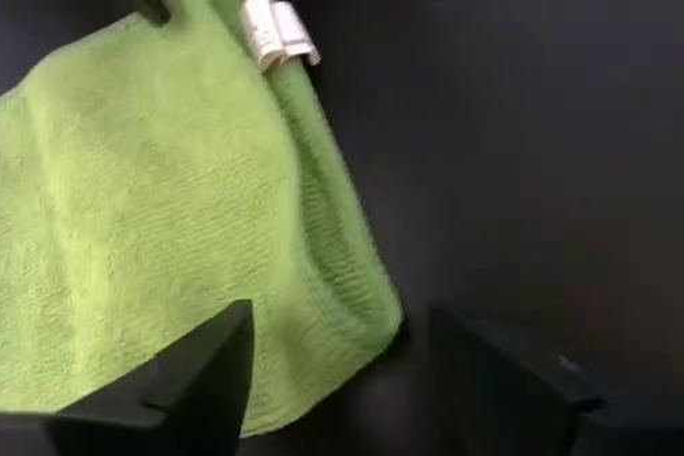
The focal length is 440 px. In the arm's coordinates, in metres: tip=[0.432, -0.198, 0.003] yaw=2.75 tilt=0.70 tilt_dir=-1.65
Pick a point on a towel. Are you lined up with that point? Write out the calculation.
Towel: at (111, 233)
Where the gripper would land if lowered vertically: (345, 327)
Offset right in the image ≈ -0.067 m
Offset up in the image ≈ 0.029 m
Image right, in the arm's axes = (cos(yaw), sin(yaw)) = (cos(2.75), sin(2.75)) = (-0.924, 0.382)
Image up, in the arm's axes = (-sin(yaw), cos(yaw)) = (-0.382, -0.924)
Move = offset right * image right + offset up * image up = -0.067 * (-0.924, 0.382) + 0.029 * (-0.382, -0.924) = (0.051, -0.052) m
Target = tip + move = (0.432, -0.198) + (0.051, -0.052) = (0.483, -0.250) m
Distance to move = sqrt(0.051^2 + (-0.052)^2) = 0.073 m
Lined up (within 0.02 m)? 0.073 >= 0.02, so no
